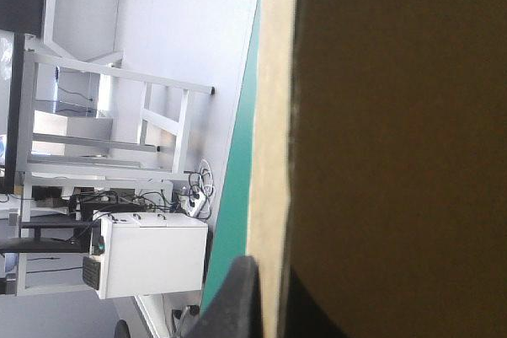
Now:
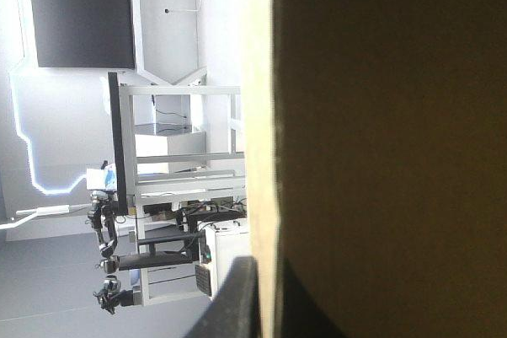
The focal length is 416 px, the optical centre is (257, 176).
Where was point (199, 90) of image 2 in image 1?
[115, 73]
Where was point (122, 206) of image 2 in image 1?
[8, 182]
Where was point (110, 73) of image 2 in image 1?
[17, 35]
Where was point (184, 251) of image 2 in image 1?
[73, 240]
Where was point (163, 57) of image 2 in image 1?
[76, 32]
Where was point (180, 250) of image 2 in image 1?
[69, 239]
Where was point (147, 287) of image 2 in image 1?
[24, 276]
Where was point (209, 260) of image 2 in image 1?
[101, 251]
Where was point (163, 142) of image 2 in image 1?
[62, 122]
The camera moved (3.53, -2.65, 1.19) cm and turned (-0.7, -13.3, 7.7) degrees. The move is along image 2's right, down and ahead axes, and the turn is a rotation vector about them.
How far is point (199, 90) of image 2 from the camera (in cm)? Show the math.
In image 1: (115, 73)
Lens distortion: small
With the camera's turn undone = (115, 73) rotated by (0.7, 13.3, -7.7) degrees = (204, 86)
Shift in x = 204 − 199 = 5 px, too small to triangulate
Estimated depth ≈ 237.9 cm
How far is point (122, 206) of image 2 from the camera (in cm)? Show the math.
In image 1: (8, 182)
Lens distortion: small
With the camera's turn undone = (8, 182) rotated by (0.7, 13.3, -7.7) degrees = (127, 200)
Shift in y = 200 − 206 = -6 px, too small to triangulate
Estimated depth ≈ 222.5 cm
